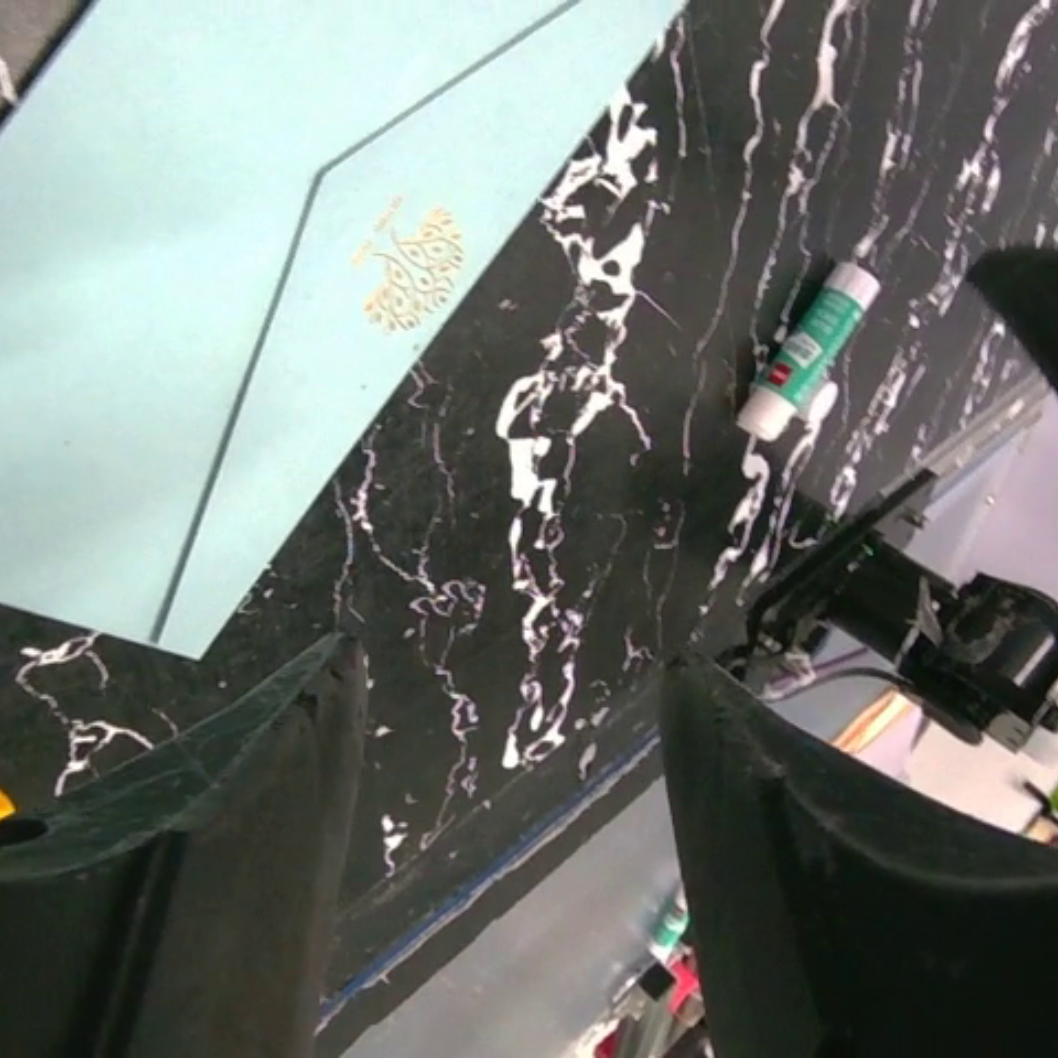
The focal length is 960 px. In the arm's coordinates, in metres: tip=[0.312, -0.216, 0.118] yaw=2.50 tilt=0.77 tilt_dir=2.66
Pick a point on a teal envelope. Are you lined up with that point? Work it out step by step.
Teal envelope: pixel (263, 170)
Going straight down, the gripper lands at: (183, 385)
Offset right in the picture ~ 0.028 m
Offset up in the picture ~ 0.038 m
Picture right, in the arm's axes = (cos(yaw), sin(yaw)) = (cos(2.50), sin(2.50)) = (-0.801, 0.598)
Picture up, in the arm's axes = (-sin(yaw), cos(yaw)) = (-0.598, -0.801)
Move = offset right * picture right + offset up * picture up = 0.028 * (-0.801, 0.598) + 0.038 * (-0.598, -0.801) = (-0.045, -0.014) m
New position = tip + move = (0.312, -0.216) + (-0.045, -0.014) = (0.267, -0.230) m
Length of the move = sqrt((-0.045)**2 + (-0.014)**2) = 0.047 m
Lined up (within 0.02 m)? 0.047 >= 0.02, so no
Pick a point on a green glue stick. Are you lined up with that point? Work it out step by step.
Green glue stick: pixel (783, 391)
Going straight down, the gripper lands at: (183, 385)
Offset right in the picture ~ 0.232 m
Offset up in the picture ~ -0.106 m
Picture right, in the arm's axes = (cos(yaw), sin(yaw)) = (cos(2.50), sin(2.50)) = (-0.801, 0.598)
Picture up, in the arm's axes = (-sin(yaw), cos(yaw)) = (-0.598, -0.801)
Move = offset right * picture right + offset up * picture up = 0.232 * (-0.801, 0.598) + (-0.106) * (-0.598, -0.801) = (-0.122, 0.224) m
New position = tip + move = (0.312, -0.216) + (-0.122, 0.224) = (0.190, 0.008) m
Length of the move = sqrt((-0.122)**2 + 0.224**2) = 0.255 m
Lined up (within 0.02 m)? 0.255 >= 0.02, so no
